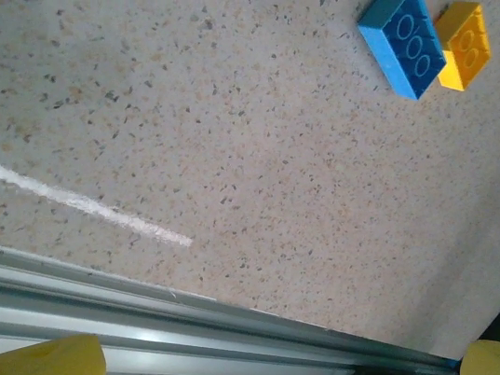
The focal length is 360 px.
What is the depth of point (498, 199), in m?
0.45
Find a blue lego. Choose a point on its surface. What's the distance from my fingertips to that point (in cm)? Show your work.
Where the fingertips would meet: pixel (281, 356), depth: about 9.3 cm
Blue lego: pixel (398, 30), depth: about 20.6 cm
Ahead = object depth - fingertip depth = 20.6 - 9.3 = 11.3 cm
Right of the fingertips: about 6.8 cm
Down from the fingertips: about -14.4 cm
Distance = sqrt(ahead^2 + right^2 + down^2) = sqrt(11.3^2 + 6.8^2 + (-14.4)^2) = 19.5 cm
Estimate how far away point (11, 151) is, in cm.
15.3
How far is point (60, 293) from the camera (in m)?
0.21
